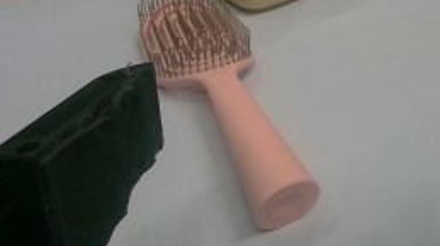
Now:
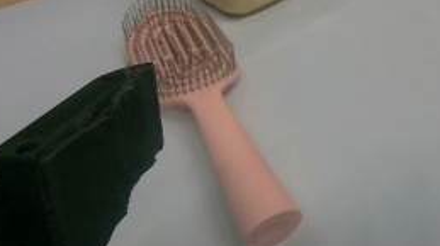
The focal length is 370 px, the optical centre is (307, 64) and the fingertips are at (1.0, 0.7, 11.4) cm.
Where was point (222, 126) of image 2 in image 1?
[237, 102]
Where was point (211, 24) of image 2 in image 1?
[227, 13]
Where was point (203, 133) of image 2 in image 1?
[216, 110]
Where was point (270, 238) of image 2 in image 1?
[286, 214]
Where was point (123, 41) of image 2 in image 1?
[137, 24]
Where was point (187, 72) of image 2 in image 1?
[202, 54]
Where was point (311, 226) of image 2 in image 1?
[326, 207]
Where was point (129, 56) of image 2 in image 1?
[143, 39]
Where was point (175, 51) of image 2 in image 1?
[191, 36]
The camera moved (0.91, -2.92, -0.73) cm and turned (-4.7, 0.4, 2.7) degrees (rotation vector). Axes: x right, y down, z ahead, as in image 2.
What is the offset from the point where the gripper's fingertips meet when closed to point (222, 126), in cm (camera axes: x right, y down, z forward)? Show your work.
In image 1: (237, 102)
Lens distortion: small
Corrected for the turn = (237, 102) rotated by (4.7, -0.4, -2.7) degrees = (236, 75)
Disparity in y = 75 - 126 = -51 px
Pixels from centre = 75 - 64 = 11 px
Depth = (focal length * move down - pixels from centre * move ahead) / disparity = (370 * (-2.92) - 11 * (-0.73)) / (-51) = (-1080.4 - (-8.03)) / (-51) = -1072.37 / (-51) = 21.0 cm
Right of the camera = (x - centre x) * depth / focal length = (222 - 307) * 21.0 / 370 = -4.8 cm
Down from the camera = (y - centre y) * depth / focal length = (126 - 64) * 21.0 / 370 = 3.5 cm
Offset = (right, down, depth) - fingertips = (-4.8, 3.5, 21.0) - (1.0, 0.7, 11.4) = (-5.8, 2.8, 9.6) cm
Between the fingers? no
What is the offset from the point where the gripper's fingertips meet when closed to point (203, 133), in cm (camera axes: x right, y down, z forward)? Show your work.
In image 1: (216, 110)
Lens distortion: small
Corrected for the turn = (216, 110) rotated by (4.7, -0.4, -2.7) degrees = (215, 84)
Disparity in y = 84 - 133 = -49 px
Pixels from centre = 84 - 64 = 20 px
Depth = (focal length * move down - pixels from centre * move ahead) / disparity = (370 * (-2.92) - 20 * (-0.73)) / (-49) = (-1080.4 - (-14.6)) / (-49) = -1065.8 / (-49) = 21.8 cm
Right of the camera = (x - centre x) * depth / focal length = (203 - 307) * 21.8 / 370 = -6.1 cm
Down from the camera = (y - centre y) * depth / focal length = (133 - 64) * 21.8 / 370 = 4.1 cm
Offset = (right, down, depth) - fingertips = (-6.1, 4.1, 21.8) - (1.0, 0.7, 11.4) = (-7.1, 3.4, 10.4) cm
Between the fingers? no
